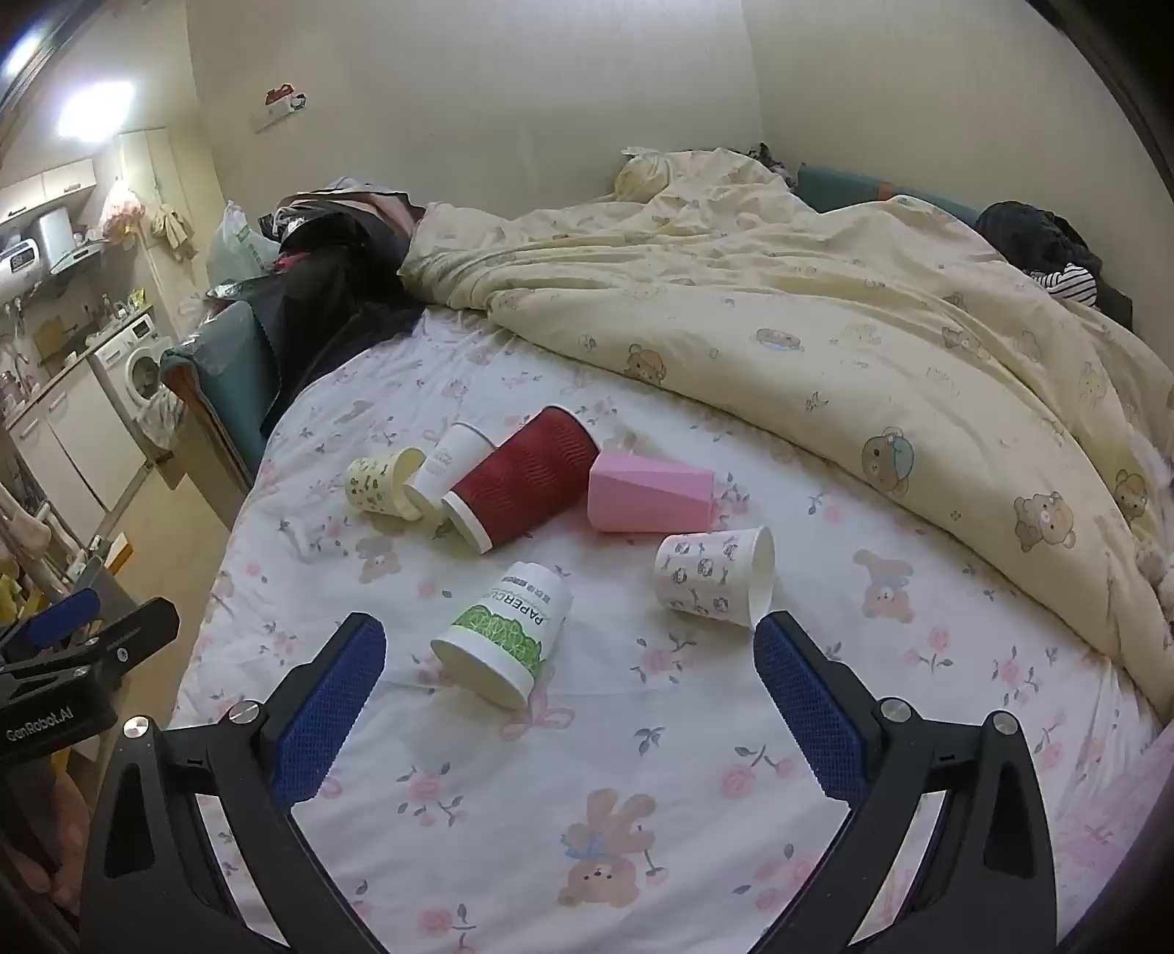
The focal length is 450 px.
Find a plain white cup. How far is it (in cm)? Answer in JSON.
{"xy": [462, 448], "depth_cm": 40.2}
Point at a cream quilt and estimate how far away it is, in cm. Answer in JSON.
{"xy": [874, 332], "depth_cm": 42.3}
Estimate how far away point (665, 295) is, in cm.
52.9
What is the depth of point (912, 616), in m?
0.25
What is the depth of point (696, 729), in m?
0.24
